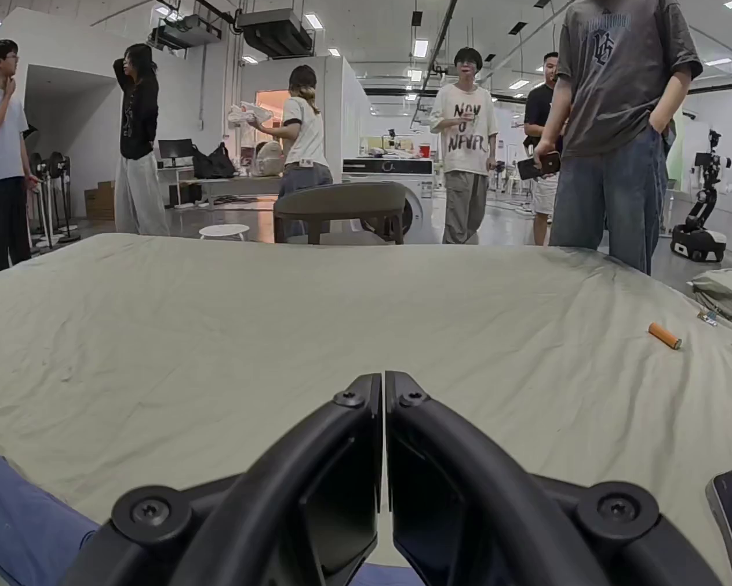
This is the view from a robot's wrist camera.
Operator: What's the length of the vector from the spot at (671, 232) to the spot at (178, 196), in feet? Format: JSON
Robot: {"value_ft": 27}
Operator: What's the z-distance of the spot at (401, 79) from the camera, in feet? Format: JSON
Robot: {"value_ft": 24}
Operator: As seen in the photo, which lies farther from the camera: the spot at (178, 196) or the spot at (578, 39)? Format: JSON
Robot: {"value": "spot at (178, 196)"}
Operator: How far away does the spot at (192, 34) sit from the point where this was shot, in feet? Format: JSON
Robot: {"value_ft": 14}
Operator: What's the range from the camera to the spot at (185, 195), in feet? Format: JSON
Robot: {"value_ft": 18}
